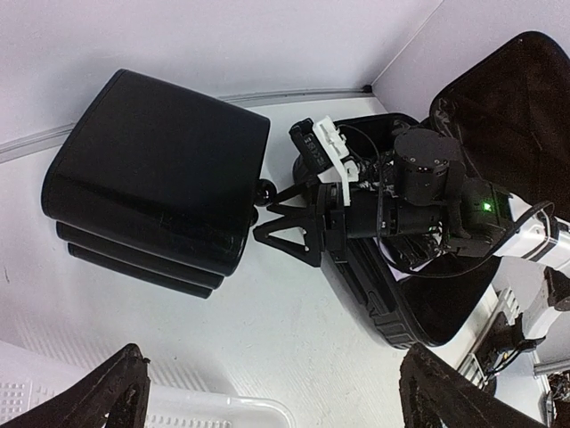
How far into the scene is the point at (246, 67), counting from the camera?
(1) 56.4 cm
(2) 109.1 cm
1
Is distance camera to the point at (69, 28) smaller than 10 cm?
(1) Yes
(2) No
2
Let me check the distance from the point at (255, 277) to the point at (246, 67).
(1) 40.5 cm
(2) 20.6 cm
1
